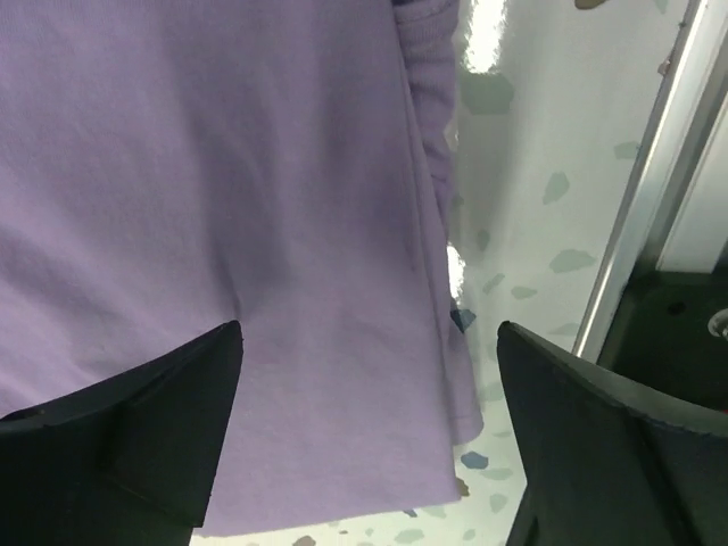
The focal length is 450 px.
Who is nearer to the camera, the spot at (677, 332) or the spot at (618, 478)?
The spot at (618, 478).
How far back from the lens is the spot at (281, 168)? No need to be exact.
14 centimetres.
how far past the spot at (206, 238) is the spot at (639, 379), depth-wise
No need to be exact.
4 centimetres.
